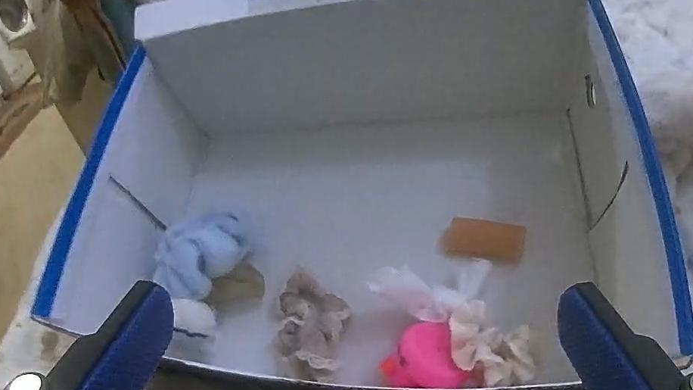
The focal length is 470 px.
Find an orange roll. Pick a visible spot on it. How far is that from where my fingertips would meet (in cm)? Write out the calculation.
Where the fingertips would meet: at (373, 283), depth ≈ 12.9 cm
Orange roll: at (484, 239), depth ≈ 30.1 cm
Ahead = object depth − fingertip depth = 30.1 − 12.9 = 17.2 cm
Right of the fingertips ≈ 7.6 cm
Down from the fingertips ≈ 2.0 cm
Total distance = √(ahead² + right² + down²) = √(17.2² + 7.6² + 2.0²) = 18.9 cm
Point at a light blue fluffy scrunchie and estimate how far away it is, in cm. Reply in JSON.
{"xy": [206, 248], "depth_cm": 28.8}
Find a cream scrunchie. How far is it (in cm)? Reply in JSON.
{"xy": [489, 346], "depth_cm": 23.8}
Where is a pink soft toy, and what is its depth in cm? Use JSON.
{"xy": [421, 357], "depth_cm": 23.9}
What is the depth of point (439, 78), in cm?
34.2
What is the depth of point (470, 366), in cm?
23.2
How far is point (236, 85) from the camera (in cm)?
36.4
